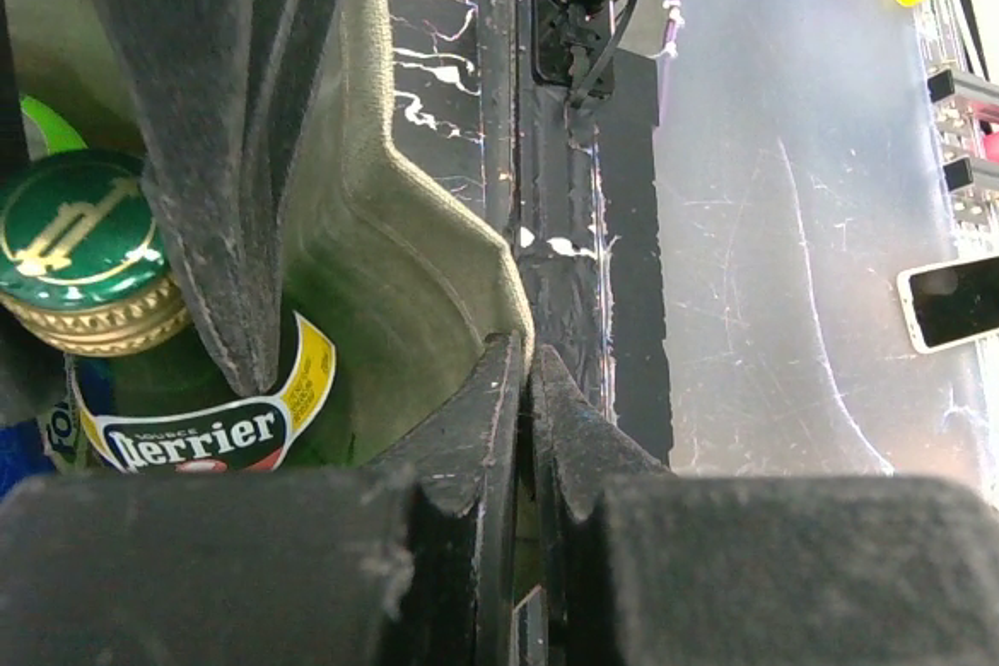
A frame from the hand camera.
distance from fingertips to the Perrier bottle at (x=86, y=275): 0.087 meters
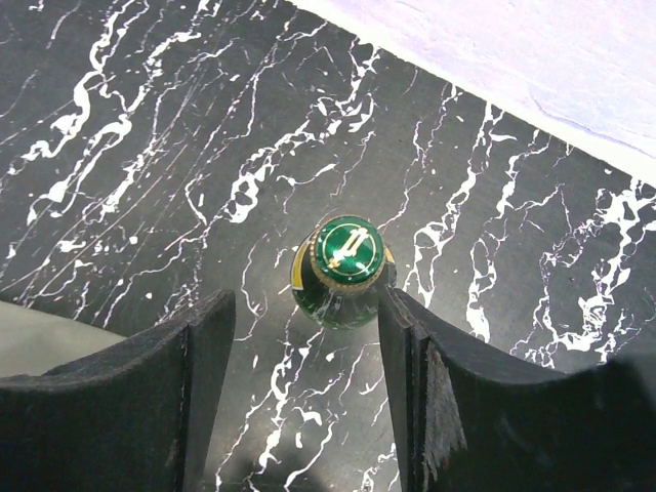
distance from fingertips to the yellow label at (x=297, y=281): 0.066 meters
